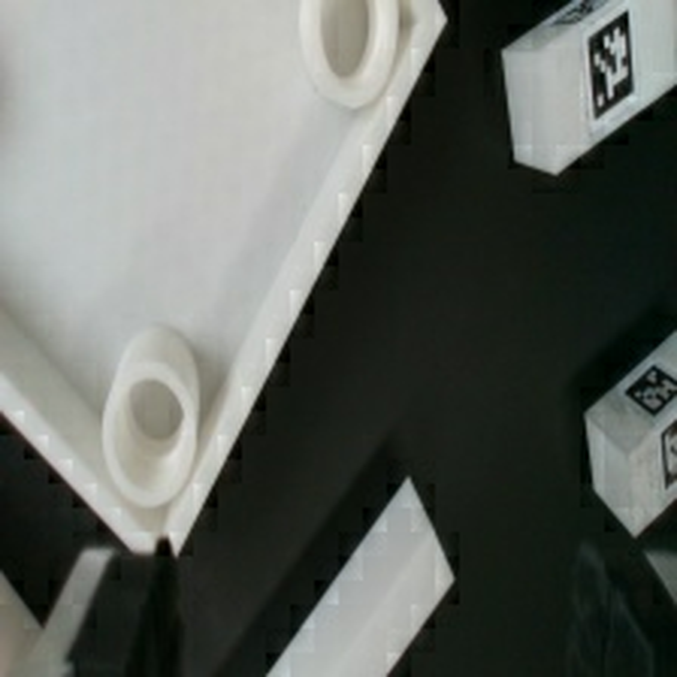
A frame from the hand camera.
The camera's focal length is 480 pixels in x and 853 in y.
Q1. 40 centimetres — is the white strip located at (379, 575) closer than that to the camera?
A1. yes

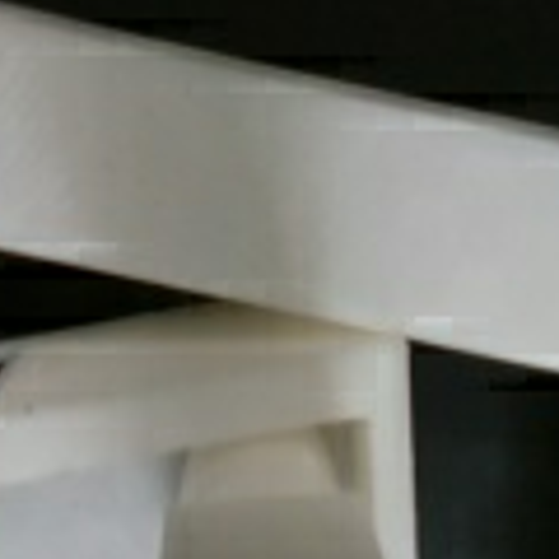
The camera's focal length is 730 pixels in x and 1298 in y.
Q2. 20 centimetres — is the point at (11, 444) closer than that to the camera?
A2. yes

